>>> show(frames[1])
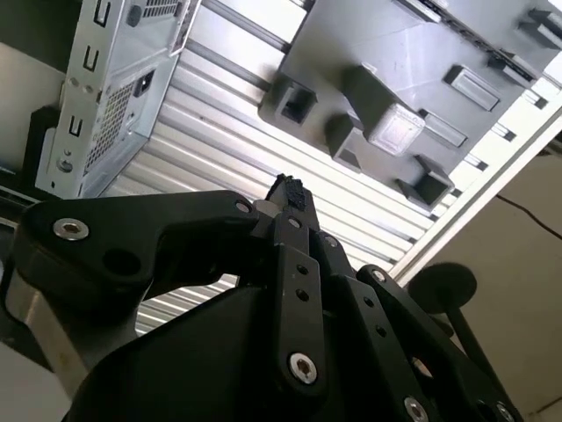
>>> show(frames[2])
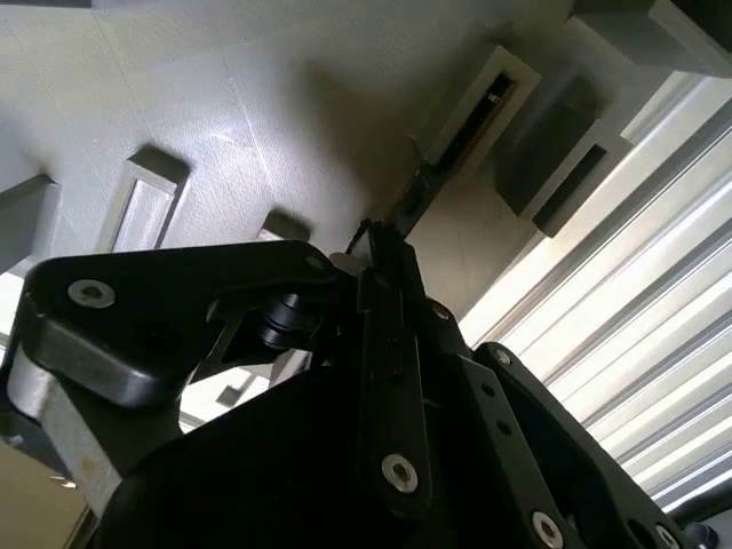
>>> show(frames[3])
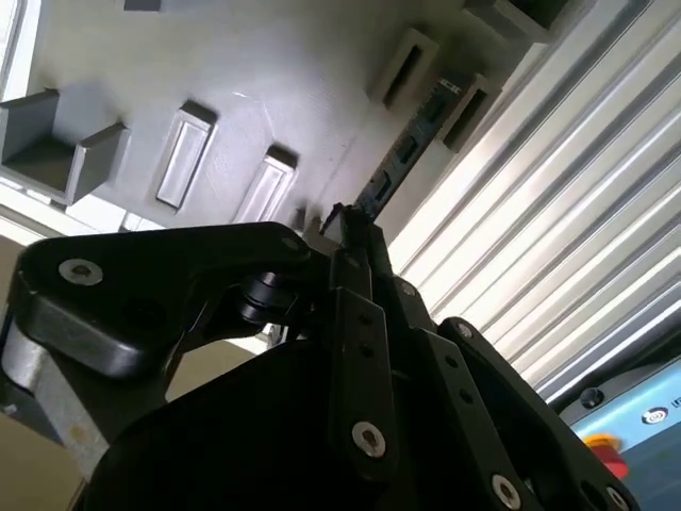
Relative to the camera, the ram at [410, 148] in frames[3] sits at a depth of 0.153 metres.
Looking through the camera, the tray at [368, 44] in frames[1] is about 0.311 metres away.
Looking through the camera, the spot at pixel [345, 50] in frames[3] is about 0.201 metres away.
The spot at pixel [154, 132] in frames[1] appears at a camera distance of 0.360 metres.
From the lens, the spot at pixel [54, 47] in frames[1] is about 0.201 metres away.
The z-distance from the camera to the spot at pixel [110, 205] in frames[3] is 0.247 metres.
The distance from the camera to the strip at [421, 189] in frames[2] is 0.155 metres.
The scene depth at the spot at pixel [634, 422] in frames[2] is 0.232 metres.
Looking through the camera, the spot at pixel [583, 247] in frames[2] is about 0.180 metres away.
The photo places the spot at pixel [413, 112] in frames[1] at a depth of 0.209 metres.
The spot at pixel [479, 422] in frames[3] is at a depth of 0.076 metres.
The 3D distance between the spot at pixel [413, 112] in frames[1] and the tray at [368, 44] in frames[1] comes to 0.136 metres.
